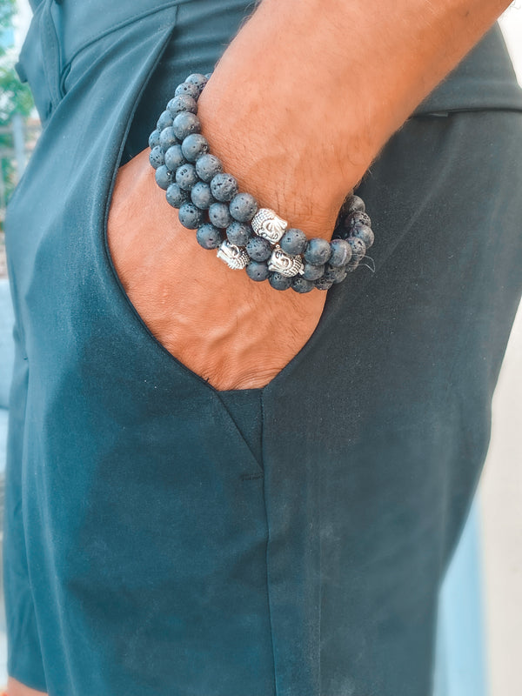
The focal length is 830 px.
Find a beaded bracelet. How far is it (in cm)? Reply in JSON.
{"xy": [243, 210], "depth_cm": 27.3}
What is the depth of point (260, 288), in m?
0.289
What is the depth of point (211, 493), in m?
0.311
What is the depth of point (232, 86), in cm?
27.5
